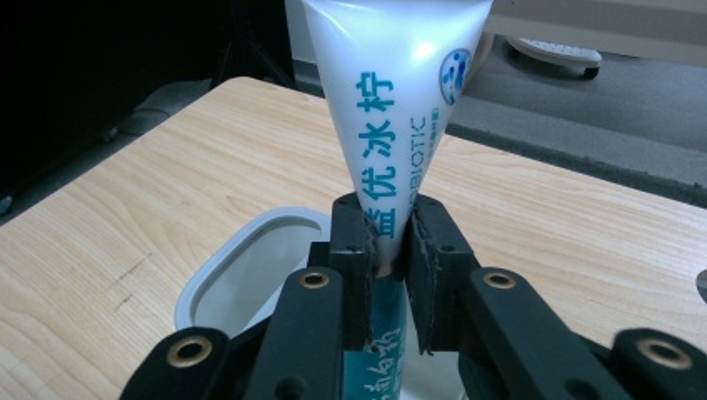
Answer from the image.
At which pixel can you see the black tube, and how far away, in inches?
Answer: No black tube visible.
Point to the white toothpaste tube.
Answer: x=392, y=100
